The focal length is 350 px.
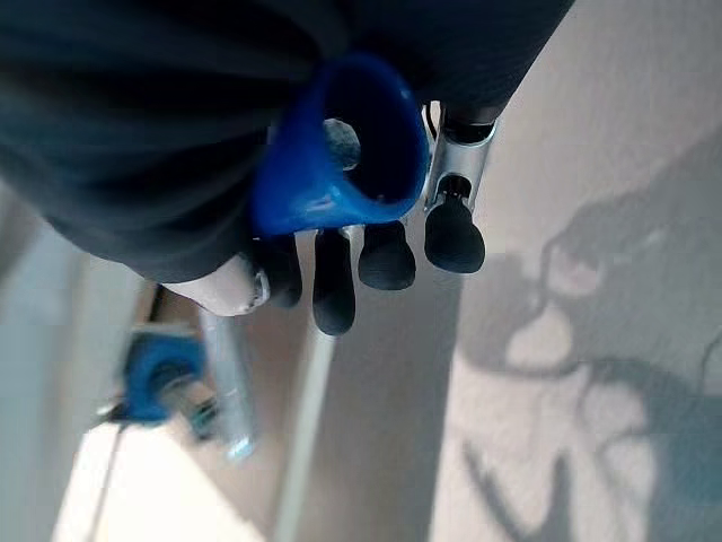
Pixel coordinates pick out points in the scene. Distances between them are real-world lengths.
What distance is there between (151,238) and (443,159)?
96 mm

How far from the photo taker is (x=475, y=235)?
11.6 centimetres

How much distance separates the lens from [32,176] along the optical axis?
0.05 m

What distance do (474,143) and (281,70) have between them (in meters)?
0.08

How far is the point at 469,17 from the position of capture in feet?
0.21

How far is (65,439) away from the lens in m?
0.18

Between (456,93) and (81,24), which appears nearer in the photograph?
(81,24)

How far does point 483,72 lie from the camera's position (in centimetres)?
7.9

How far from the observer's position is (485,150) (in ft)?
0.39

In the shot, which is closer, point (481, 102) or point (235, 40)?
point (235, 40)

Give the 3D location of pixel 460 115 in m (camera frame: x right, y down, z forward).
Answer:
(0.033, -0.049, 0.101)

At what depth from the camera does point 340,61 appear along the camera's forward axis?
6.2 cm

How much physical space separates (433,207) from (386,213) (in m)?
0.06

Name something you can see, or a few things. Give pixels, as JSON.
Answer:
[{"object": "blue handle", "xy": [340, 148]}]

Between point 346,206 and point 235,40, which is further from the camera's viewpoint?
point 346,206

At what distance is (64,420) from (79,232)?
16.4 cm

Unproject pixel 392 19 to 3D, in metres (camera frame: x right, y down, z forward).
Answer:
(0.009, -0.048, 0.064)

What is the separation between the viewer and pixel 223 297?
0.09 metres
